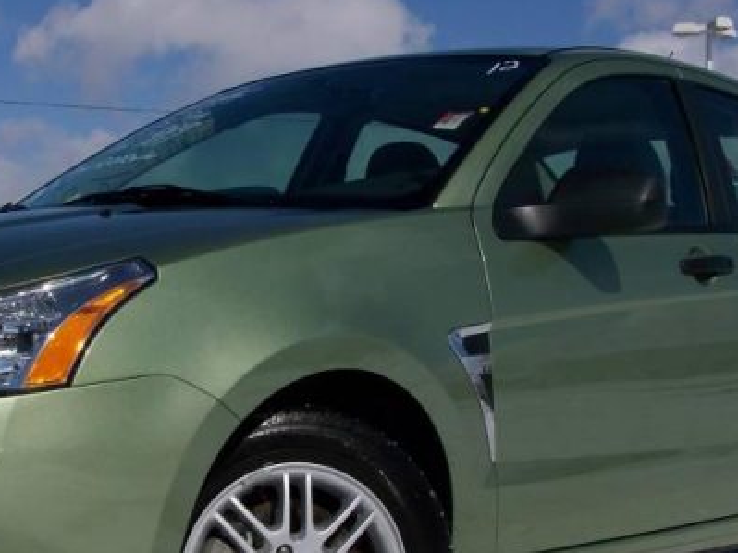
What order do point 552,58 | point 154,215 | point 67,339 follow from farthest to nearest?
point 552,58 > point 154,215 > point 67,339

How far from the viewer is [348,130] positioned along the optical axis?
4232 mm

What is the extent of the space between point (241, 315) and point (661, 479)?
140 cm

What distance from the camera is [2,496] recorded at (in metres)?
2.95

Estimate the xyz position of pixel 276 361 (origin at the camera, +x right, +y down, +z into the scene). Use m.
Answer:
(-0.18, 0.17, 3.24)

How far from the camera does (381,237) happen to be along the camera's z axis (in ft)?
11.7

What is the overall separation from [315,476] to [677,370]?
3.95 feet

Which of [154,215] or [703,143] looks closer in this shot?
[154,215]

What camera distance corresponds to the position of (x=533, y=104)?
4.13 m

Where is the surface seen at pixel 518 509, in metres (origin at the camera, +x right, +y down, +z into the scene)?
(0.34, 0.53, 3.77)

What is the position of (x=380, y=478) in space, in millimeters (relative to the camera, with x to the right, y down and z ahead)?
(23, 419, 3429)

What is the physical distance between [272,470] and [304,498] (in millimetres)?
105

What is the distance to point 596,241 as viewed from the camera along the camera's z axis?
4060 millimetres

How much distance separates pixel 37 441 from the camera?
9.75ft

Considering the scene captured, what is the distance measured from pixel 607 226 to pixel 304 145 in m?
0.82

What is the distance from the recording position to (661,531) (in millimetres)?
4189

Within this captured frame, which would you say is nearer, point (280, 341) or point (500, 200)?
point (280, 341)

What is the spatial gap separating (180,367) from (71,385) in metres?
0.22

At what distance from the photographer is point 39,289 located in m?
3.12

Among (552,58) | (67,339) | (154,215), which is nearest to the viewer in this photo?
(67,339)

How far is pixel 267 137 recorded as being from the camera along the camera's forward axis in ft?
14.2

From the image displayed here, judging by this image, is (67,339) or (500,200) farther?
(500,200)

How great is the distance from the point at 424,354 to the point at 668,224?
1.12 m
